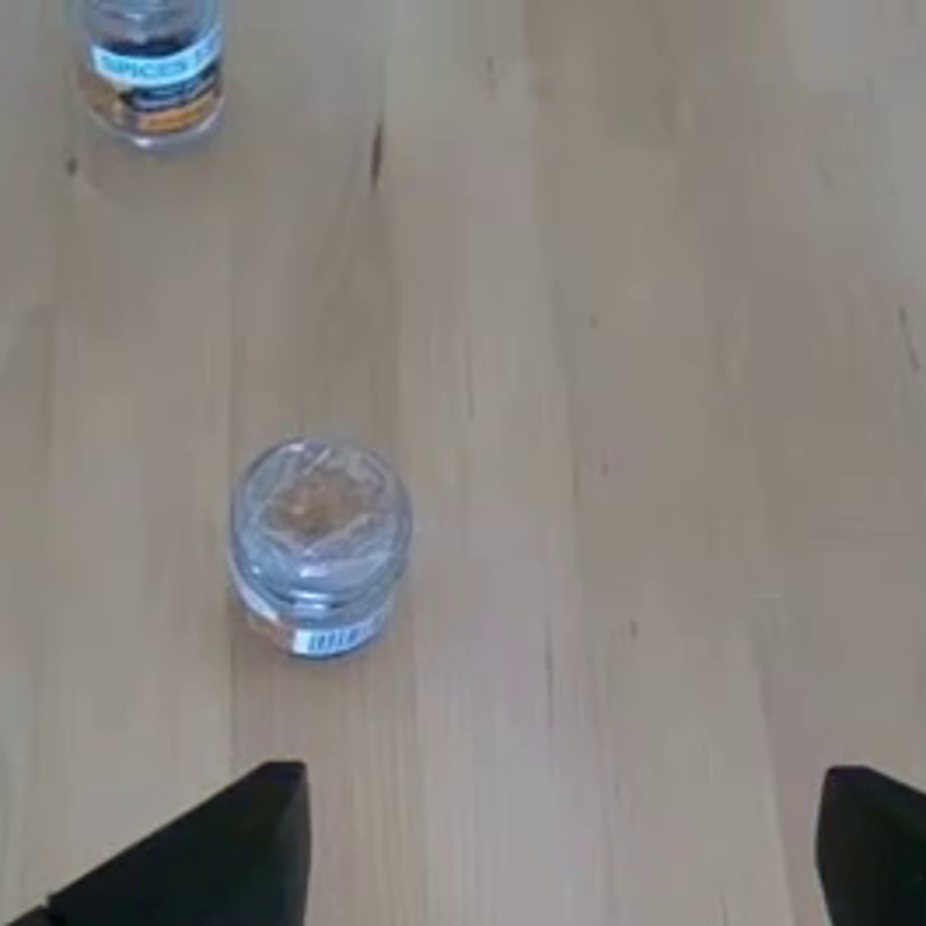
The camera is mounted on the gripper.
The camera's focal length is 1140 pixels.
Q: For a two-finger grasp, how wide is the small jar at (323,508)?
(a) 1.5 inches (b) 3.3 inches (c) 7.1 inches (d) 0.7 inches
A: a
